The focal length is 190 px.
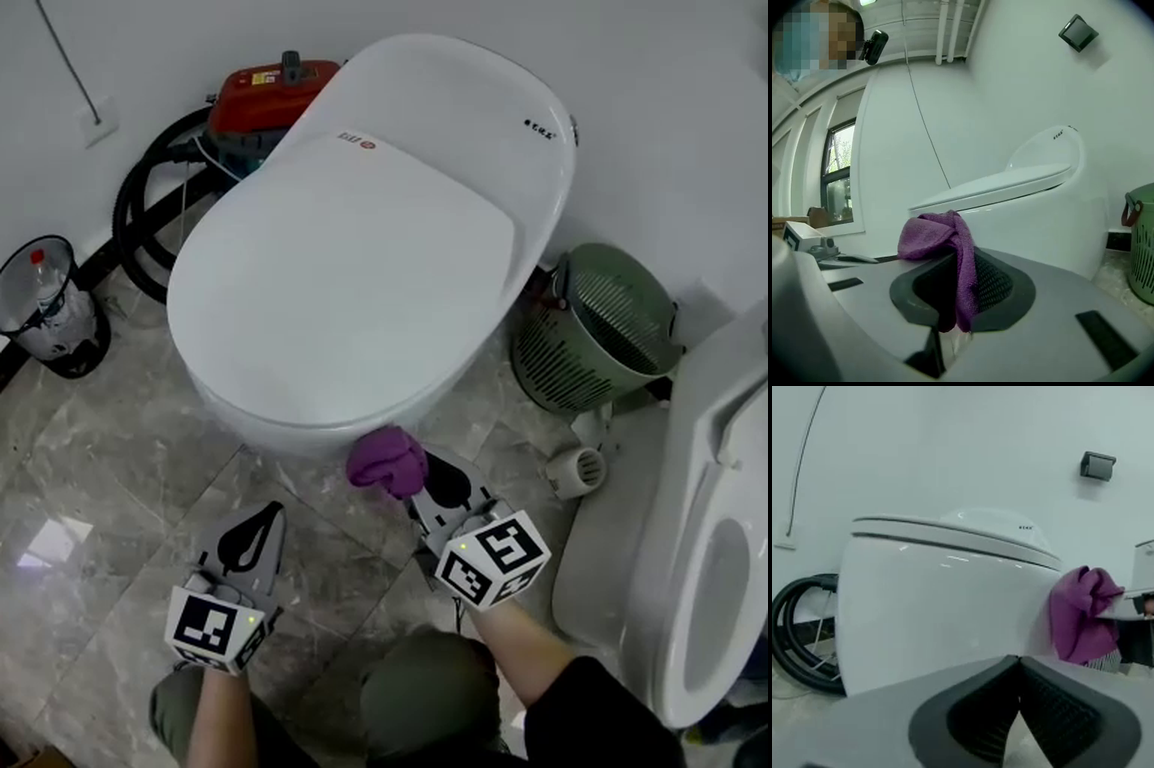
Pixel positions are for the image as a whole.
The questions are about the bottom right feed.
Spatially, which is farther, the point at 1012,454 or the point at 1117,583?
the point at 1012,454

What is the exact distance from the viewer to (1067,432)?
833 millimetres

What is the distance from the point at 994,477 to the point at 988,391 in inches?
28.85

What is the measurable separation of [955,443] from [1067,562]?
0.984m

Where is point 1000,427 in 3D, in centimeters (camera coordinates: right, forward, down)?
(18.0, 96.0, -92.2)

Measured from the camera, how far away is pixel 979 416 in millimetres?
1003

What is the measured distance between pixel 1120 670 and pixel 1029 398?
1699 mm

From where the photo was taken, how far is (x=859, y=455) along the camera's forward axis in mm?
767

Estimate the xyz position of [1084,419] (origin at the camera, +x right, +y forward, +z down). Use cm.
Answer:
(68.9, 79.5, -100.2)

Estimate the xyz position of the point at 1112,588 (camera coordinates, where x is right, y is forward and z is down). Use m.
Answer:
(0.162, 0.166, 0.015)

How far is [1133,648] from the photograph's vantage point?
16.5cm

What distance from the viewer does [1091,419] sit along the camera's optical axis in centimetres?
77.9

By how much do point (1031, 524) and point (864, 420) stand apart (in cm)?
88.2

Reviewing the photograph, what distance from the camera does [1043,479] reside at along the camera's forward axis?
88.7 cm

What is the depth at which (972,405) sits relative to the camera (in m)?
1.022

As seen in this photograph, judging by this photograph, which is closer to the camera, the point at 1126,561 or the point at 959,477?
the point at 1126,561

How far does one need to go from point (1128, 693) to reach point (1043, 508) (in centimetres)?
99.7

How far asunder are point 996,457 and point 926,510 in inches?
20.04

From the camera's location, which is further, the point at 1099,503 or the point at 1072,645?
the point at 1099,503

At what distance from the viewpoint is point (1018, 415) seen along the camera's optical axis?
0.926m

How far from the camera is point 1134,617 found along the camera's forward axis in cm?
14.6
